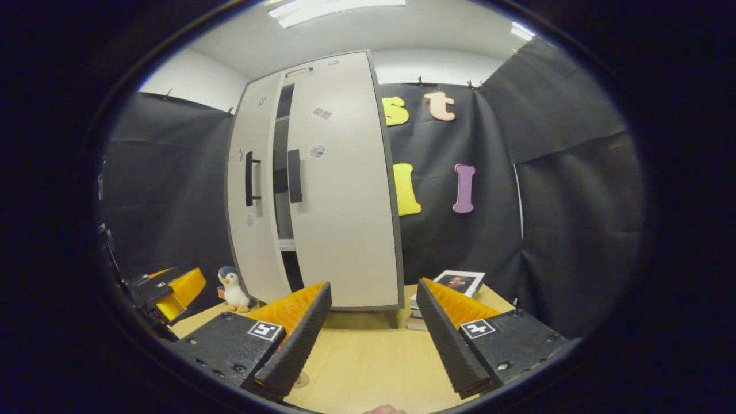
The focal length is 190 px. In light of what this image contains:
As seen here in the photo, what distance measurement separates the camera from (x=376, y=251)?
0.447m

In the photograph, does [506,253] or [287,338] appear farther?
[506,253]

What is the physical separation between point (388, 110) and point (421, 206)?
684 millimetres

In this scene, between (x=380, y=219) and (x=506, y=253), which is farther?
(x=506, y=253)

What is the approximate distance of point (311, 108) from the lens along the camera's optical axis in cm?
43.7

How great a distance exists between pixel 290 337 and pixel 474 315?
10.2cm

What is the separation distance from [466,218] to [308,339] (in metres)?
1.013

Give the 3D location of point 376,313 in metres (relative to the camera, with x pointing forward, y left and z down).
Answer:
(0.619, -0.031, 0.450)

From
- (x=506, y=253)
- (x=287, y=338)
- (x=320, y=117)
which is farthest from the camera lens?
(x=506, y=253)

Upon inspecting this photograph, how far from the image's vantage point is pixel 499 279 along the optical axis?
0.885 meters

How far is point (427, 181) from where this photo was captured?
0.931 metres

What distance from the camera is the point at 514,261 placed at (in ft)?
2.781

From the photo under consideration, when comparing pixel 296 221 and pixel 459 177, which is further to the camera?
pixel 459 177

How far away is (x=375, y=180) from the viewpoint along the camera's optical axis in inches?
17.09

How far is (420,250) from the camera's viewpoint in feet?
3.168

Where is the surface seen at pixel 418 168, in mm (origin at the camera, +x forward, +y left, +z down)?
(937, -264, -263)

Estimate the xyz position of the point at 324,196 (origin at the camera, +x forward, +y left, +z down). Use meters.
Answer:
(0.441, 0.109, -0.042)

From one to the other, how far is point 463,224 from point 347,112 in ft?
2.784

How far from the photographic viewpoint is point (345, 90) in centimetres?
43.0

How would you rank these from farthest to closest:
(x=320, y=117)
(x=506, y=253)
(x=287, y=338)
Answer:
(x=506, y=253) > (x=320, y=117) > (x=287, y=338)

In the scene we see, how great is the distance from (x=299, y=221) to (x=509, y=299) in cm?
137.4

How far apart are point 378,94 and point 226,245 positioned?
3.897ft

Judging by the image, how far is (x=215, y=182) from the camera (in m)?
0.833
